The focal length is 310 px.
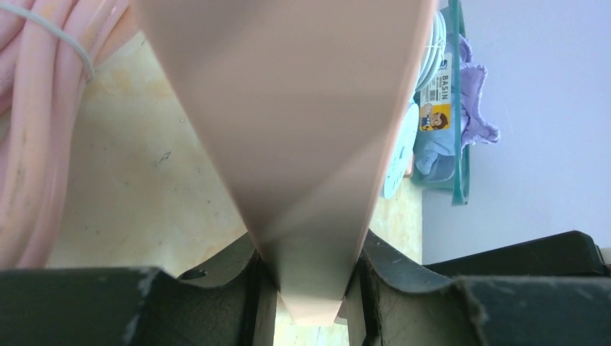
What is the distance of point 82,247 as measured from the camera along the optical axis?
0.369ft

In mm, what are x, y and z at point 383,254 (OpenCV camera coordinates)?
(21, 23, 88)

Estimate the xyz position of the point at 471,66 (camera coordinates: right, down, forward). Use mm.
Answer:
(286, -189, 549)

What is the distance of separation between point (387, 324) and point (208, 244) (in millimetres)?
126

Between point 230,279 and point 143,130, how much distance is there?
9.6cm

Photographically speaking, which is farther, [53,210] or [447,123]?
[447,123]

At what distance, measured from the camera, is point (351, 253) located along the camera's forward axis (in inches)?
3.38

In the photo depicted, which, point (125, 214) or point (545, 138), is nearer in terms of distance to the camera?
point (125, 214)

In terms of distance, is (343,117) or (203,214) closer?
(343,117)

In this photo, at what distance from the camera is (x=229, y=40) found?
0.128ft

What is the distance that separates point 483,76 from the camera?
53.5cm

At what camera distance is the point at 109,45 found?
122 mm

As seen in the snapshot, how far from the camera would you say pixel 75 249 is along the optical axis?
111 millimetres

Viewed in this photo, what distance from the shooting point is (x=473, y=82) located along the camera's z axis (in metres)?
0.547

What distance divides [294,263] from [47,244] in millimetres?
84

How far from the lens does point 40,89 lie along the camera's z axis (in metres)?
0.103

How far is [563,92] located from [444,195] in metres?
0.306

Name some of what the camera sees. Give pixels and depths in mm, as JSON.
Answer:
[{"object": "pink strip", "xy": [287, 130], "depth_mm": 49}]
